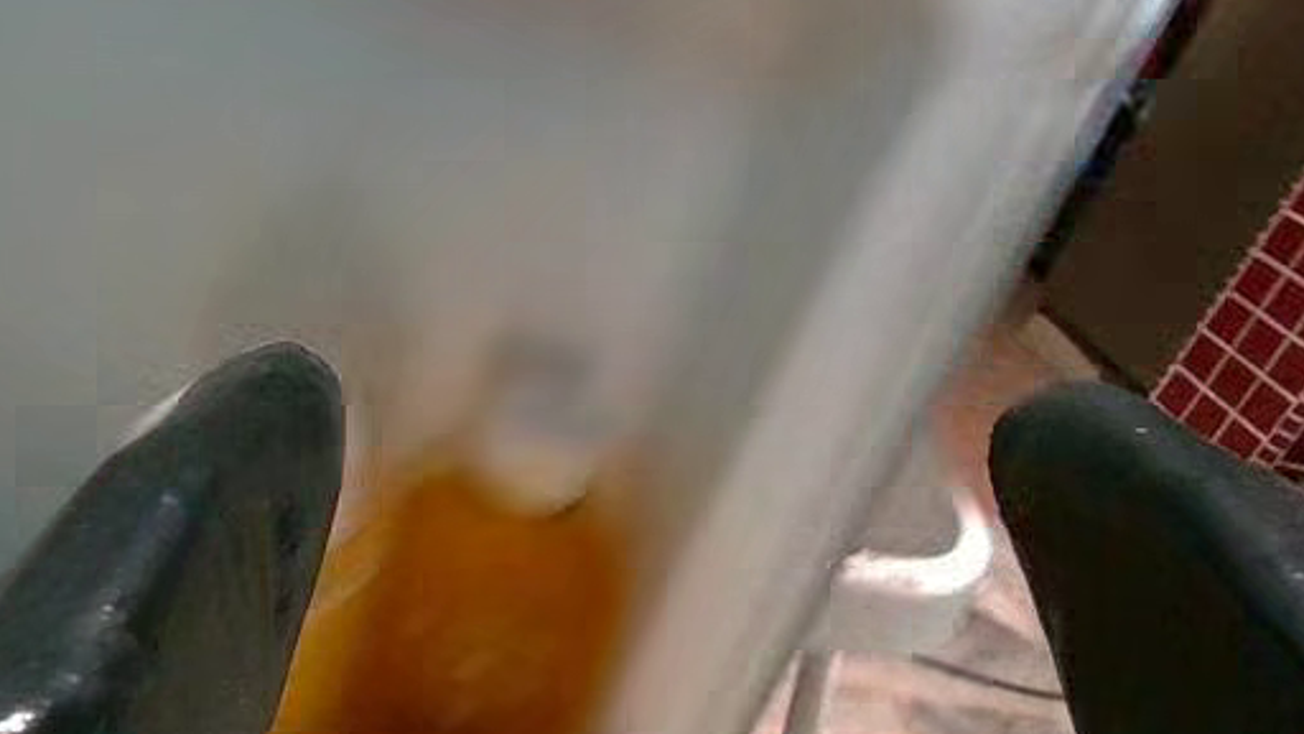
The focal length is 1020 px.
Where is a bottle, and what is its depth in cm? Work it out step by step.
Pixel: (492, 630)
Edges: (388, 548), (623, 613)
Apparent size = √((623 − 388)² + (613 − 548)²) = 244 px
Actual size ≈ 5.4 cm
Distance from the camera = focal length × actual size ÷ apparent size = 1020 × 5.4 ÷ 244 = 22.6 cm
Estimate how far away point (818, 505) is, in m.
0.198
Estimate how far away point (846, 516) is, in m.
0.197
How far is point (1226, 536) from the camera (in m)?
0.069
